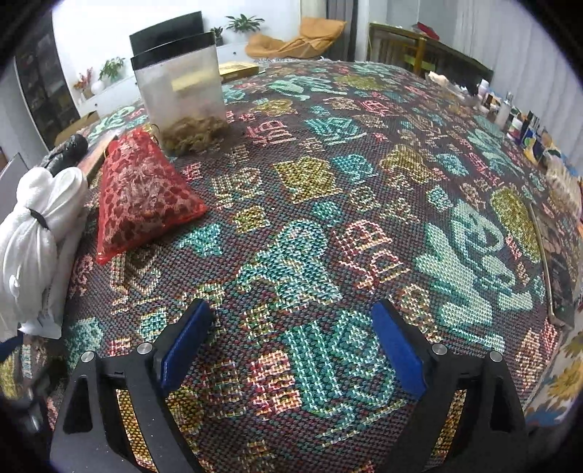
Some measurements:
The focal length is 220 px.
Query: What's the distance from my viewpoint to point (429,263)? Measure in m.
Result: 0.128 m
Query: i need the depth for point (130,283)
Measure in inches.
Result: 4.9 in
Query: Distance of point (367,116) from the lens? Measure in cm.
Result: 24.5 cm
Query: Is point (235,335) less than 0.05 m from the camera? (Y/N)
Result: N
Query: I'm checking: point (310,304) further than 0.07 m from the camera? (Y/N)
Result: Y
